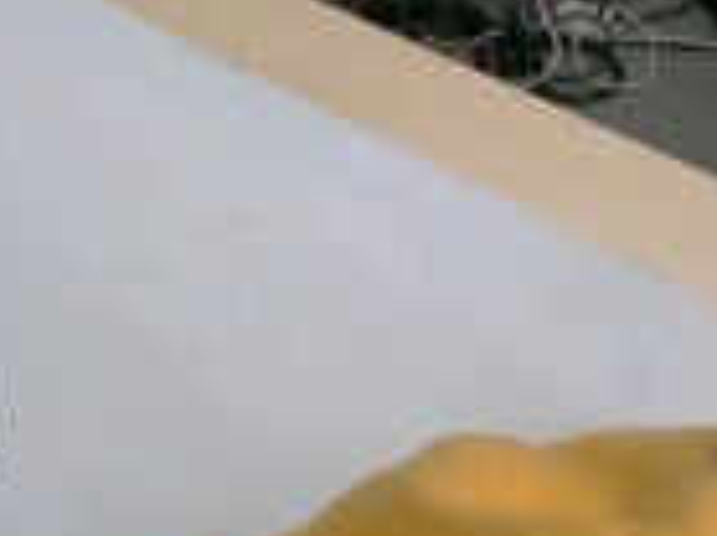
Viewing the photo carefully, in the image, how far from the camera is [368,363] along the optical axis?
32.2 centimetres

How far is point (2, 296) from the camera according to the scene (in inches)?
13.47

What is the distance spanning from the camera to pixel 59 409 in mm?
313

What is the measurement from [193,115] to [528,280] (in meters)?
0.137

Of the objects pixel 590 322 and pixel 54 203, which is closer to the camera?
pixel 590 322

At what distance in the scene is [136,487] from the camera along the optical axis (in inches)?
11.68

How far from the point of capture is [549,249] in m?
0.352

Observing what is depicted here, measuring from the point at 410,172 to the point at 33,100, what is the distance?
0.142 metres

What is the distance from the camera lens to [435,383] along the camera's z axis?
31.7 cm

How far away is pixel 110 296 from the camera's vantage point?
341mm

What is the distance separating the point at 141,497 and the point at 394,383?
0.246ft

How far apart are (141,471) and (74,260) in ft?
0.273

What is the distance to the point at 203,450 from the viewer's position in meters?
0.304

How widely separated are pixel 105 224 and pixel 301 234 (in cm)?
6.4

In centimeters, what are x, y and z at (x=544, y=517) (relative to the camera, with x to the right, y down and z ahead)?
(2.5, 3.3, 15.2)

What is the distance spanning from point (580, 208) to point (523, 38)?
1162mm

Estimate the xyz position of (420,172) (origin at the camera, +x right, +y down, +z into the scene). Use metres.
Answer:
(0.021, -0.032, 0.377)

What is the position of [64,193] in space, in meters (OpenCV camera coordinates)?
(-0.098, -0.025, 0.373)

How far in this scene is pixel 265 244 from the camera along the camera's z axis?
35.6cm
